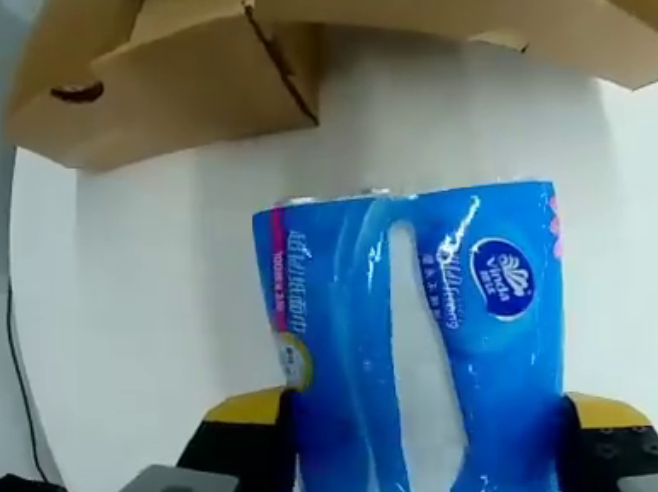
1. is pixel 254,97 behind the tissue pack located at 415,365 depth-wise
yes
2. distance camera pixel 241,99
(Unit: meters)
approx. 0.125 meters
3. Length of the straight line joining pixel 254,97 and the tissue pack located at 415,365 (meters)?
approx. 0.106 meters
